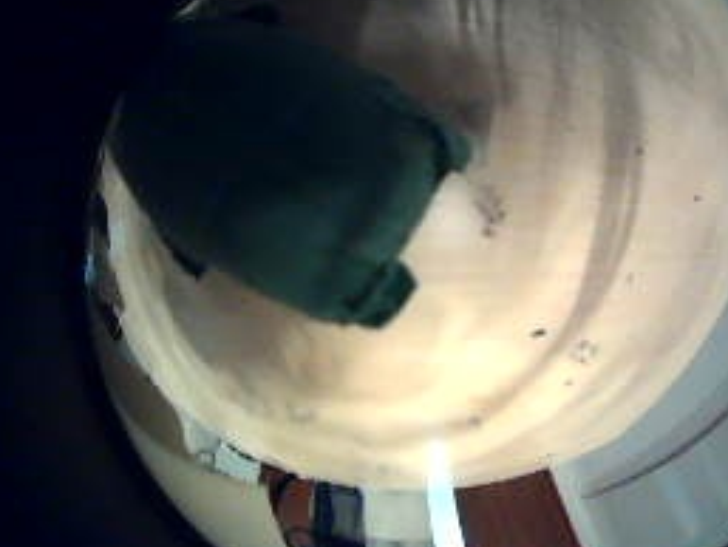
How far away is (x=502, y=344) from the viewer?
5.0cm

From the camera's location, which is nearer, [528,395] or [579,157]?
[579,157]

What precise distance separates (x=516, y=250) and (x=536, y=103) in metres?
0.03

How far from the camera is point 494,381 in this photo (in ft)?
0.19

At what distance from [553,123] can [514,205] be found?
0.063 feet

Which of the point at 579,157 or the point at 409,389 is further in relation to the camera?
the point at 409,389

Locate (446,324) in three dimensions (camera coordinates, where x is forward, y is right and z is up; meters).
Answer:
(0.051, 0.020, -0.013)

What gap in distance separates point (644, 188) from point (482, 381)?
0.08 meters

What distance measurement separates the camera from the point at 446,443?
90 millimetres

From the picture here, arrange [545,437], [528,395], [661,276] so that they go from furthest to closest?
[545,437] → [528,395] → [661,276]

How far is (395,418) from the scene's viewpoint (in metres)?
0.08

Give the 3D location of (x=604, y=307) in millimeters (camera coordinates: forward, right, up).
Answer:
(35, 69, -13)

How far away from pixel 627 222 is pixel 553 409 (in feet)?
0.31

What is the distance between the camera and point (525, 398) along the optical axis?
6.2 cm

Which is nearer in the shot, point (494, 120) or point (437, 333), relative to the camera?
point (494, 120)

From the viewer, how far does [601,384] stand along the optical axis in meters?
0.05

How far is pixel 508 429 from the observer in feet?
0.25

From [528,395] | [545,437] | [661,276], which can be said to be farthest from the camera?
[545,437]

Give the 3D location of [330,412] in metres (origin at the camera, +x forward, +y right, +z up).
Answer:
(0.086, -0.019, -0.057)

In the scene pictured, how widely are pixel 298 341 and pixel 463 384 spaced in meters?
0.05

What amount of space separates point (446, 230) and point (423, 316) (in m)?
0.02

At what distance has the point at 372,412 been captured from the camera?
7.9 cm

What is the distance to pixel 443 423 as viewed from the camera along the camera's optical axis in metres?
0.08
